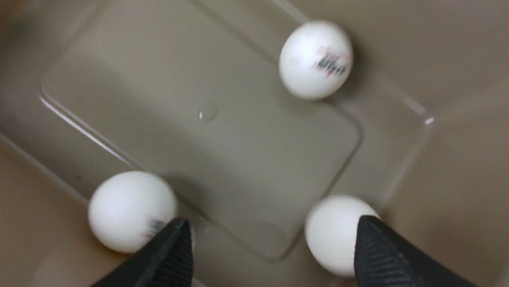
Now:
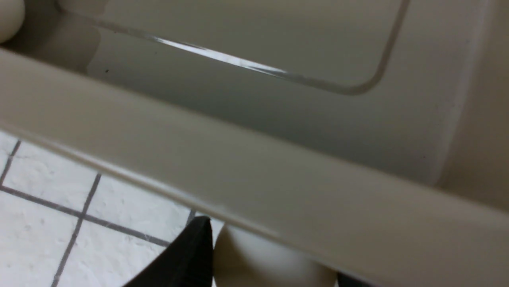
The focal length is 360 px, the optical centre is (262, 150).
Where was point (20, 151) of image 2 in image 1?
out of view
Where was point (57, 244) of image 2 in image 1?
out of view
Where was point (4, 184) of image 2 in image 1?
out of view
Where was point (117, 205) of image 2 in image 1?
out of view
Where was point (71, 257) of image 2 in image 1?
out of view
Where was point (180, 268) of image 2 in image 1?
on the gripper
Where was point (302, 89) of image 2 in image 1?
[239, 240]
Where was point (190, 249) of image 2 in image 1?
on the gripper
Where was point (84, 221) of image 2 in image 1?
out of view
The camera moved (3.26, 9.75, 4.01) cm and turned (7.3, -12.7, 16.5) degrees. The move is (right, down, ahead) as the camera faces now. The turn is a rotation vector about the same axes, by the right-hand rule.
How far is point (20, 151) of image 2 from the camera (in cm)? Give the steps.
Match in image 1: out of view, so can't triangulate
Estimated depth ≈ 17.0 cm
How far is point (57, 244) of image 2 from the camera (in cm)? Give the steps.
Match in image 1: out of view, so can't triangulate
Estimated depth ≈ 15.3 cm
